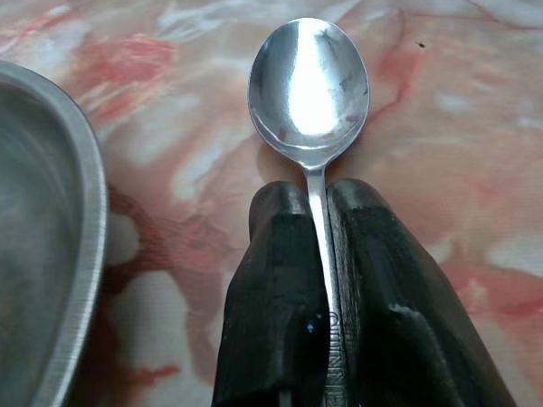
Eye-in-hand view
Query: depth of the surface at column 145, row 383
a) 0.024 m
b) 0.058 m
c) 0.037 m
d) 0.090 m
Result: d
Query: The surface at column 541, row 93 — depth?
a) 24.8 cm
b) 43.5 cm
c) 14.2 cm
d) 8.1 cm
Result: c
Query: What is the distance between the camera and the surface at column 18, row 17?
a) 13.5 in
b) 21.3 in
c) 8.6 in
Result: c
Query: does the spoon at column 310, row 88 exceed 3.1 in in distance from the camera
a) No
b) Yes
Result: b
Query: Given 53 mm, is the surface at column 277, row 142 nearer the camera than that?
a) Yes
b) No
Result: b
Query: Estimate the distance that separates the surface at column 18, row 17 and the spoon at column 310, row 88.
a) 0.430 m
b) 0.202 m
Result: b
